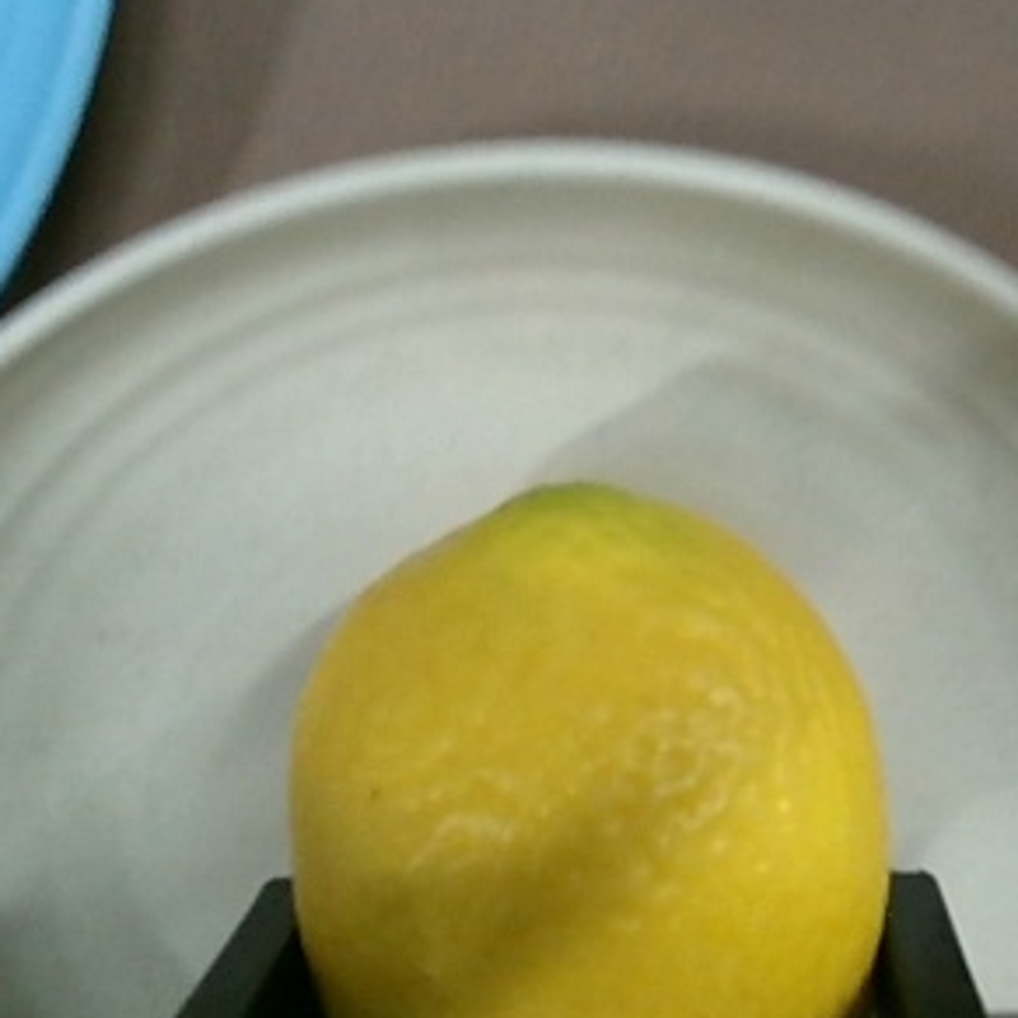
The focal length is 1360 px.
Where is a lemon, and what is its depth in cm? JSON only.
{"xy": [592, 862], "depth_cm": 12.0}
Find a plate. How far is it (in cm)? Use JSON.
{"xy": [1, 792], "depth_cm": 16.1}
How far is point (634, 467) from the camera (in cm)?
15.8
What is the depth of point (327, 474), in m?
0.15
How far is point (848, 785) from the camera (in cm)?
13.2
